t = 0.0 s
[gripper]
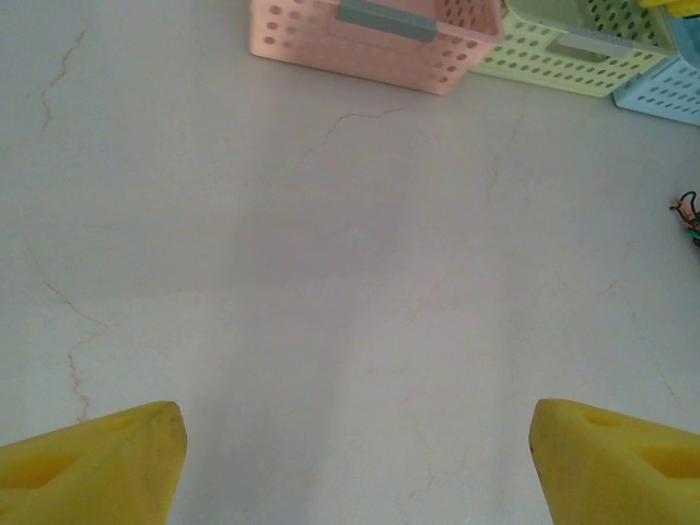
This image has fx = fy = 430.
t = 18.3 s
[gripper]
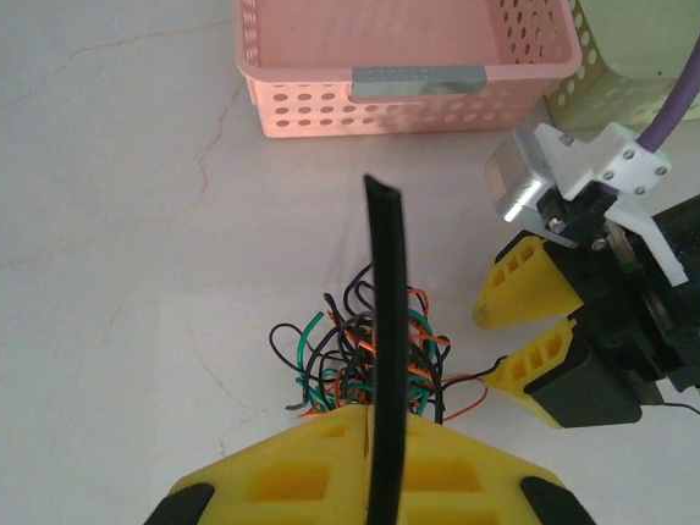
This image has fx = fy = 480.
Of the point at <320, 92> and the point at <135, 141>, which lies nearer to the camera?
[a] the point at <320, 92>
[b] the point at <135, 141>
[a]
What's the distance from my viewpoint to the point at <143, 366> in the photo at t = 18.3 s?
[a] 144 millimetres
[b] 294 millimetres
[b]
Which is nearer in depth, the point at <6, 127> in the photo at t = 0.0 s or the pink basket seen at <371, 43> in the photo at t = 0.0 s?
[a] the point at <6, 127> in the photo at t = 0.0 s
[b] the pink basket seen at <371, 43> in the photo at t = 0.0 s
[a]
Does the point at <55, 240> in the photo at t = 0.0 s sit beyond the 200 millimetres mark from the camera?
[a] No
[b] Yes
[b]
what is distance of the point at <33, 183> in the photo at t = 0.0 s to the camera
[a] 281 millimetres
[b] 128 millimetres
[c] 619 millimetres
[a]
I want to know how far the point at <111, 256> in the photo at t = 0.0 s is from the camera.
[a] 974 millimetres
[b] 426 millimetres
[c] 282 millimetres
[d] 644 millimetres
[c]
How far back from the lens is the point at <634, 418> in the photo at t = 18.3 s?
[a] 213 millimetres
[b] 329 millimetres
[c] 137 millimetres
[a]
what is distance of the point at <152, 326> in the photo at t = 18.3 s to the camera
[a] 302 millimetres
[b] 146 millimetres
[a]
